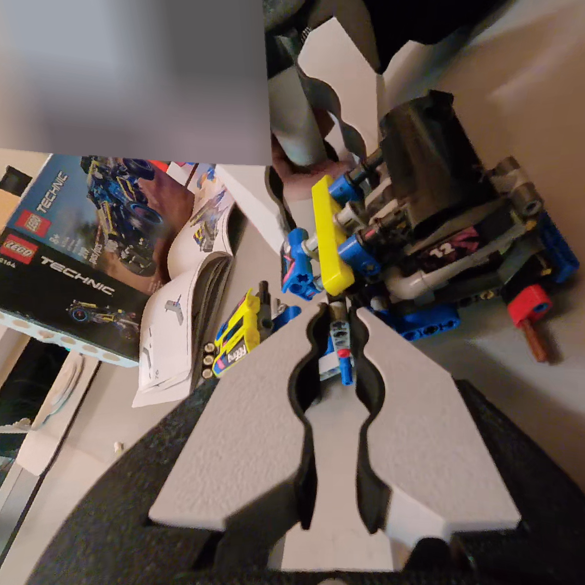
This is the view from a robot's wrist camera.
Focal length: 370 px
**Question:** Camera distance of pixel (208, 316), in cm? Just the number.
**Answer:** 32.8

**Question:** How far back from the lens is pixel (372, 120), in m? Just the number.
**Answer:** 0.161

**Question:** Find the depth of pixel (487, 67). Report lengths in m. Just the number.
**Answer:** 0.232

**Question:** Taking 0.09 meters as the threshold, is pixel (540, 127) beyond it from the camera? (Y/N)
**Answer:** Y.

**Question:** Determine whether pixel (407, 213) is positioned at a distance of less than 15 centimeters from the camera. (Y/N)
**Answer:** Y.

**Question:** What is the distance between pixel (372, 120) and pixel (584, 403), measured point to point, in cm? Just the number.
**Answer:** 13.1

